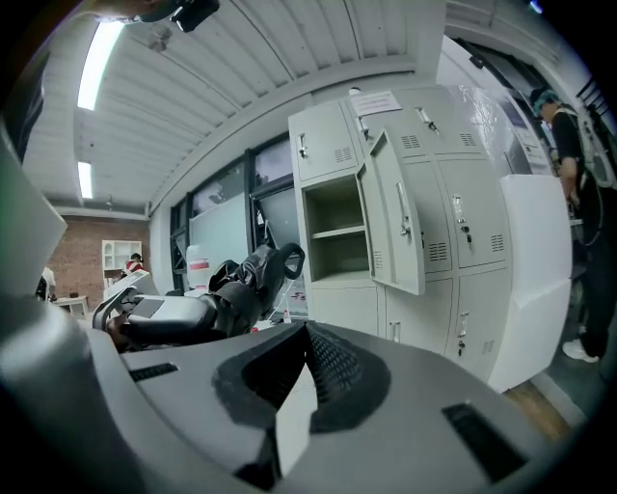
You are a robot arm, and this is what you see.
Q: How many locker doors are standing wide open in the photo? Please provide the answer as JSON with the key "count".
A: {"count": 1}
Q: How far is point <313, 357> from where the picture was taken? (in m)
A: 0.092
Q: How far is point <328, 151> to the spot at <246, 280>? (in m)
A: 0.642
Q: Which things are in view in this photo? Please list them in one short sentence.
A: In view are metal lockers, ceiling lights, windows, a brick wall, a white shelf, people and part of a gripper.
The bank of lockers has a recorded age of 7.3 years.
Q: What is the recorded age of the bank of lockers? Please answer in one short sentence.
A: The recorded age of the bank of lockers is 7.3 years.
Q: Depth reading at point <328, 151>? (in m)
A: 0.577
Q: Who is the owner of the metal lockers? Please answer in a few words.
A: The photo cannot show that.
